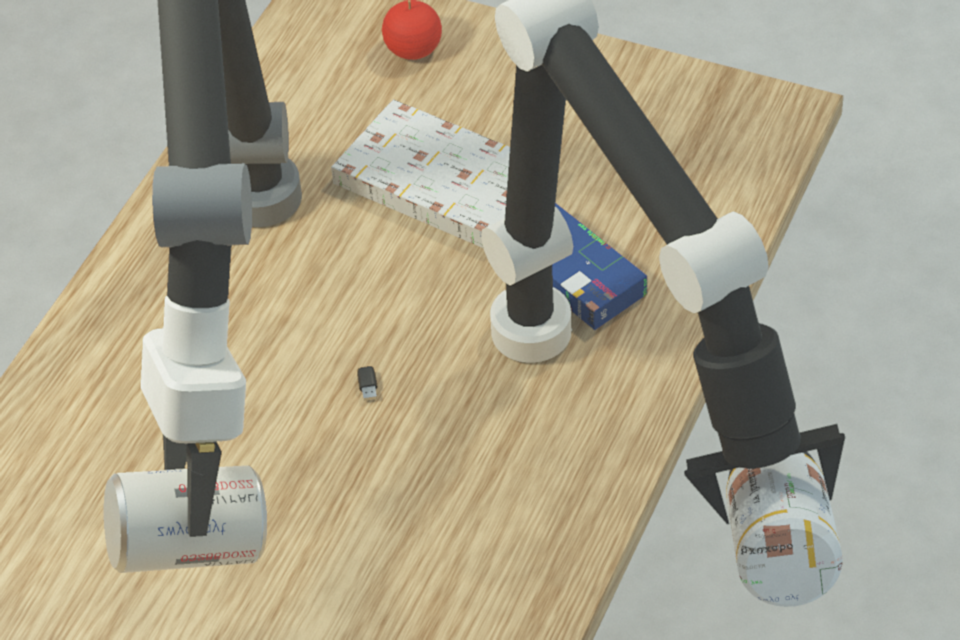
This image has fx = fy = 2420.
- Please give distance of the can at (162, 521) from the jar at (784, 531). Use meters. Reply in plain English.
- roughly 0.47m
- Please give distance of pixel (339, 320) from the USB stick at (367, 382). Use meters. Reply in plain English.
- roughly 0.09m
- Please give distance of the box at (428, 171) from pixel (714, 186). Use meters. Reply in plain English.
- roughly 0.28m
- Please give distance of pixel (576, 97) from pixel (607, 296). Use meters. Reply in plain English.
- roughly 0.39m
